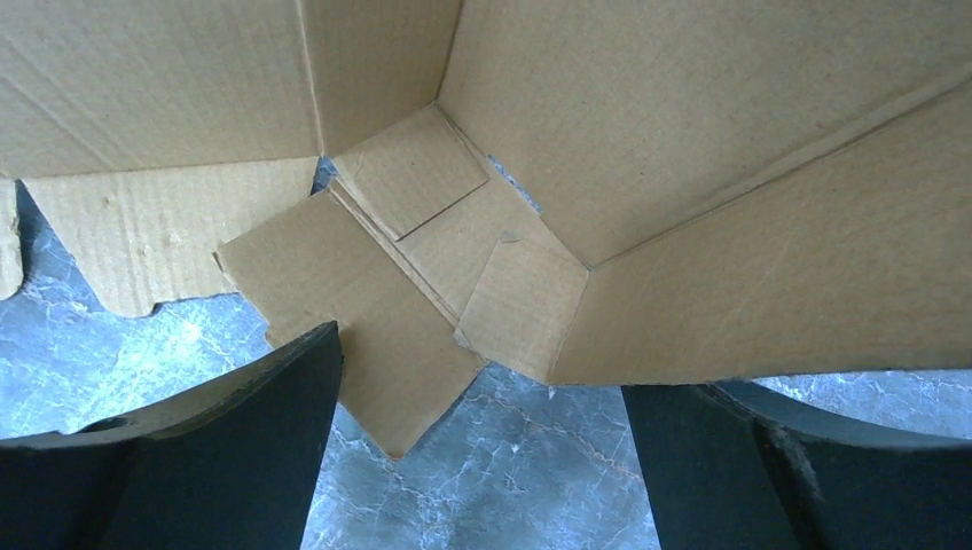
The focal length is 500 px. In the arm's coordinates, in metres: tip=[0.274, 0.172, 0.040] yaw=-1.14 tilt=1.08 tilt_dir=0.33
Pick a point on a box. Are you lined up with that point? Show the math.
Box: at (730, 143)
Where the gripper would land if lowered straight down: (463, 338)
Gap right in the image ≈ 0.047 m
Gap up in the image ≈ 0.039 m
Image right, in the arm's axes = (cos(yaw), sin(yaw)) = (cos(-1.14), sin(-1.14)) = (0.418, -0.909)
Image up, in the arm's axes = (-sin(yaw), cos(yaw)) = (0.909, 0.418)
Move = gap right × image right + gap up × image up = 0.047 × (0.418, -0.909) + 0.039 × (0.909, 0.418) = (0.055, -0.026) m
Goal = tip + move = (0.274, 0.172) + (0.055, -0.026) = (0.329, 0.146) m
Distance to move = √(0.055² + (-0.026)²) = 0.061 m
Lined up (within 0.02 m)? 0.061 ≥ 0.02, so no
